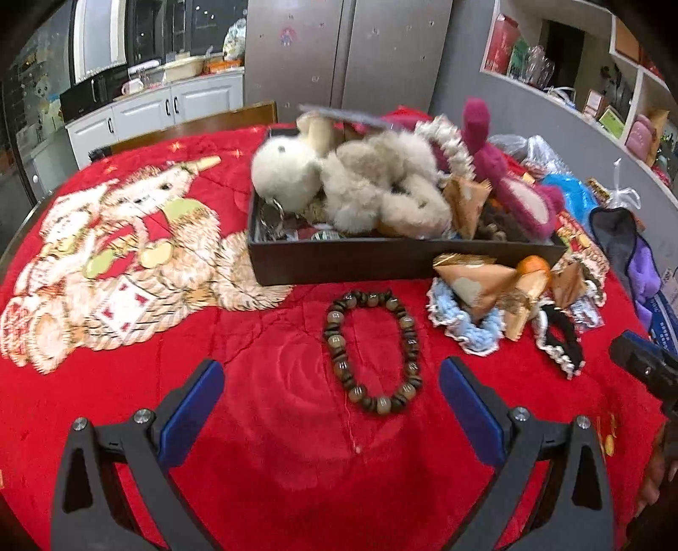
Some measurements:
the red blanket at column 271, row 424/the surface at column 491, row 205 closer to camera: red blanket at column 271, row 424
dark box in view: True
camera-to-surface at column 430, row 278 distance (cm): 19
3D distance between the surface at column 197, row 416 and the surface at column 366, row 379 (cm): 9
